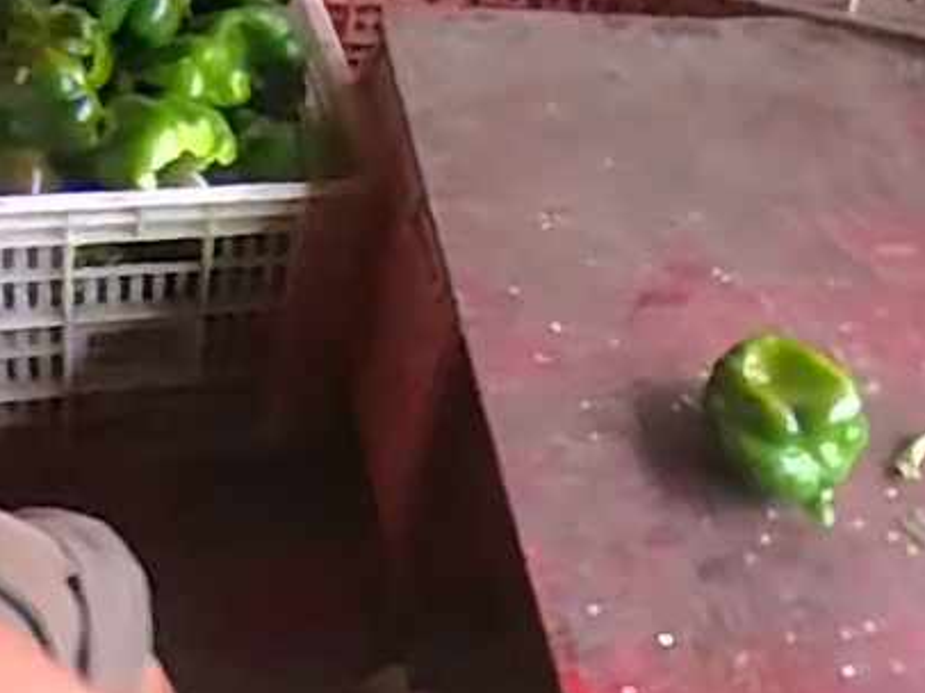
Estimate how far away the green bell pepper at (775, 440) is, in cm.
70.4
